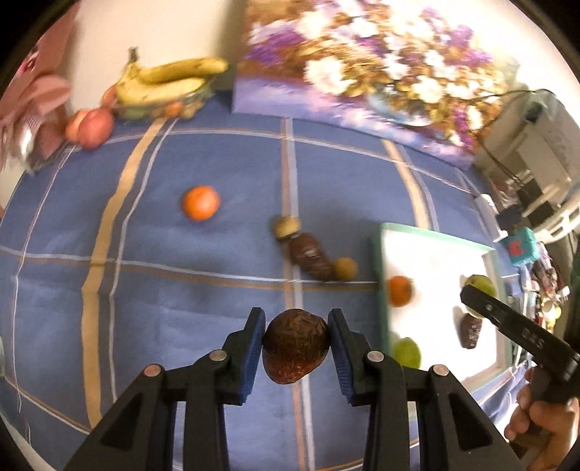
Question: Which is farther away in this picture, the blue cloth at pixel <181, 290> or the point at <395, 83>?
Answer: point at <395, 83>

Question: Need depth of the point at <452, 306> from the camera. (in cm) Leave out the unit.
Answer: 25.8

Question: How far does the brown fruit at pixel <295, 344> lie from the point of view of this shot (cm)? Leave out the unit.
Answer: 9.9

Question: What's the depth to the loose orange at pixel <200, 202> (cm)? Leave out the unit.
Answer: 21.2

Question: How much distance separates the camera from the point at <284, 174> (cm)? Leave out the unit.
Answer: 27.9

